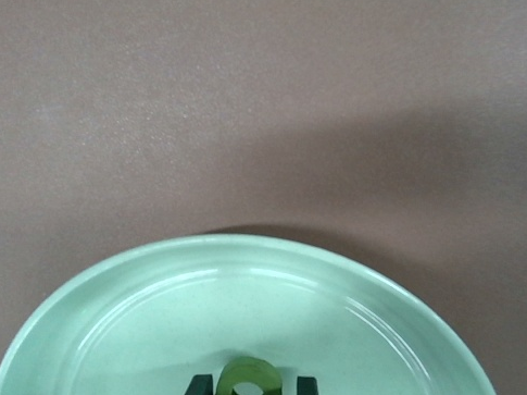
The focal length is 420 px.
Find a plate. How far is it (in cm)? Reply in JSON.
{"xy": [105, 357], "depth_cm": 17.4}
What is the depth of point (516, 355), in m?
0.165
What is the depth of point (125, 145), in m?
0.156
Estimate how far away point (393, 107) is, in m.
0.145
